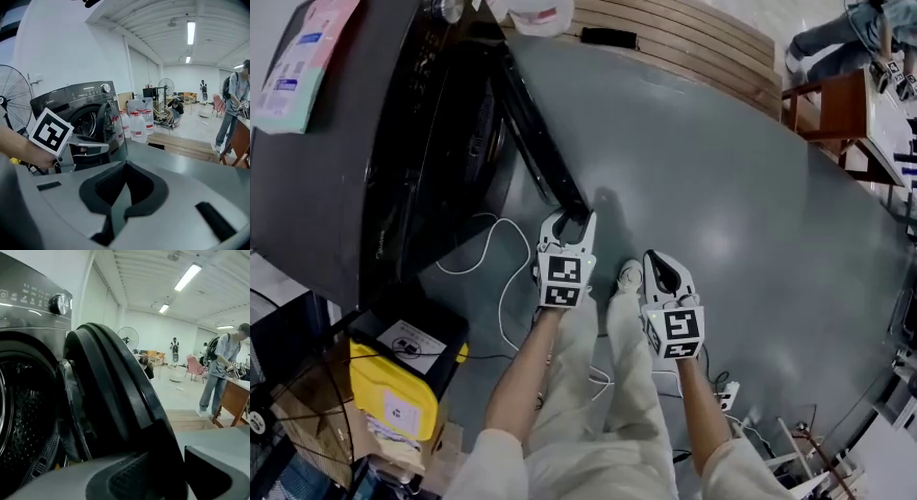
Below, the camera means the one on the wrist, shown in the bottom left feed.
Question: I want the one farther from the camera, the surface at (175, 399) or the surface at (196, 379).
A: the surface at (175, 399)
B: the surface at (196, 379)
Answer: B

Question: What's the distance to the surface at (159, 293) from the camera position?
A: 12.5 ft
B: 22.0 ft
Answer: A

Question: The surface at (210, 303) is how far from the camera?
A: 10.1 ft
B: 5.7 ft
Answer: A

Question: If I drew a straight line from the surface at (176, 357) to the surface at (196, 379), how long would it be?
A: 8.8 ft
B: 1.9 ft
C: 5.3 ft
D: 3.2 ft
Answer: C

